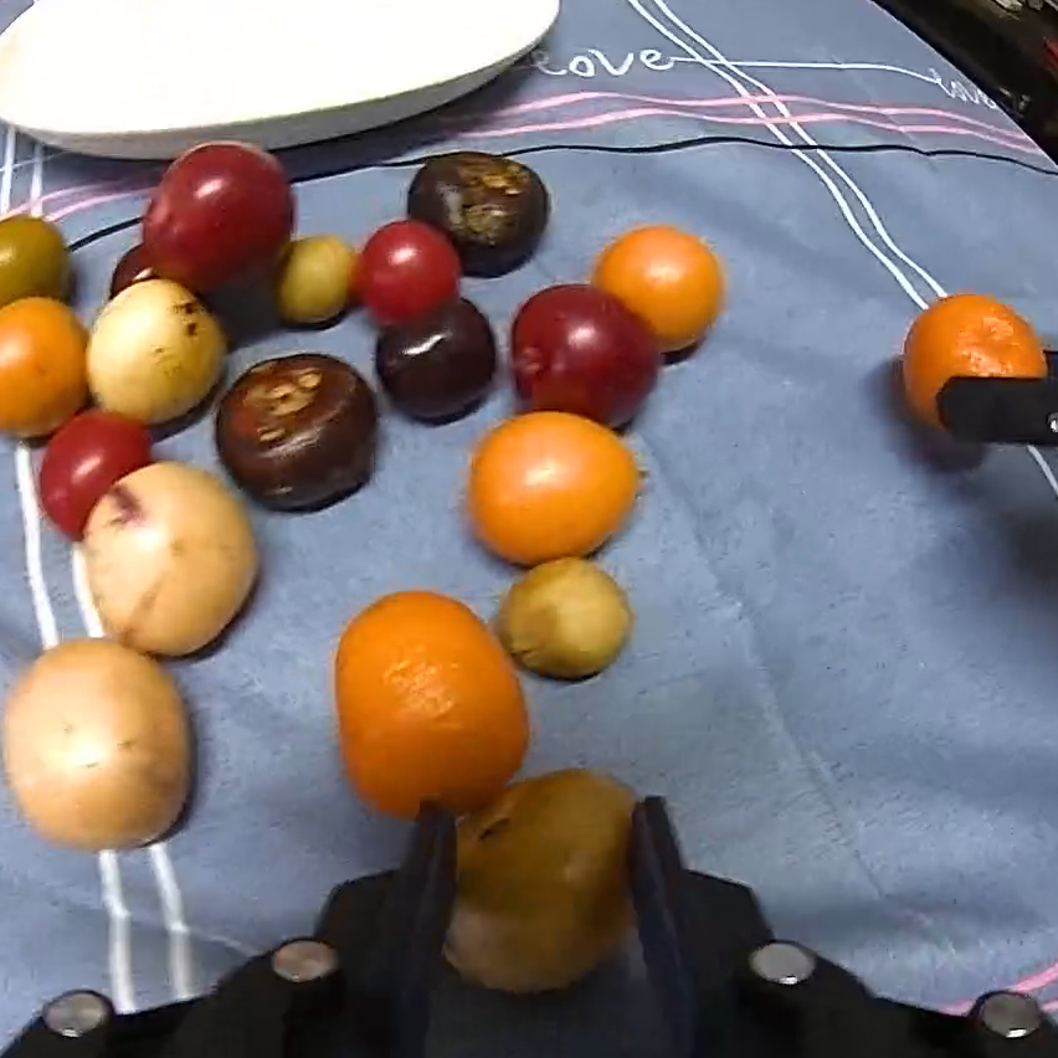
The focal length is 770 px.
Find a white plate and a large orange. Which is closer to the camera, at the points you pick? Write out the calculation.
White plate: pixel (280, 29), depth ≈ 25.5 cm
Large orange: pixel (425, 691), depth ≈ 12.9 cm
Comparison: 12.9 < 25.5
Closer: large orange
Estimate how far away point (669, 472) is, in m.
0.199
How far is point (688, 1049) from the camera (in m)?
0.070
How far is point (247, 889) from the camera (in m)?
0.145
